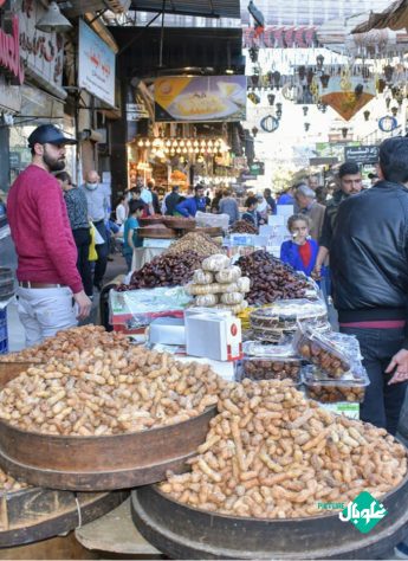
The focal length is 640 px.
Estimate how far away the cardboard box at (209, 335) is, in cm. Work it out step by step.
Edge pixels: (184, 335), (241, 335)
Physical span ≈ 28.9 cm
Span in the image = 241 − 184 = 57 px
Depth = focal length × physical span ÷ span in the image = 640 × 28.9 ÷ 57 = 324.5 cm
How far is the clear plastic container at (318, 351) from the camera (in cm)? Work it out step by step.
Edge pixels: (295, 333), (349, 370)
Physical span ≈ 34.5 cm
Span in the image = √((349 − 295)² + (370 − 333)²) = 65 px
Depth = focal length × physical span ÷ span in the image = 640 × 34.5 ÷ 65 = 339.7 cm
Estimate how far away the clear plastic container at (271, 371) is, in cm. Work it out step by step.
Edge pixels: (241, 366), (301, 371)
Physical span ≈ 32.5 cm
Span in the image = √((301 − 241)² + (371 − 366)²) = 60 px
Depth = focal length × physical span ÷ span in the image = 640 × 32.5 ÷ 60 = 346.7 cm
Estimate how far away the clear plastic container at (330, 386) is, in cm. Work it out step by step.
Edge pixels: (301, 381), (368, 384)
Physical span ≈ 34.8 cm
Span in the image = √((368 − 301)² + (384 − 381)²) = 67 px
Depth = focal length × physical span ÷ span in the image = 640 × 34.8 ÷ 67 = 332.4 cm
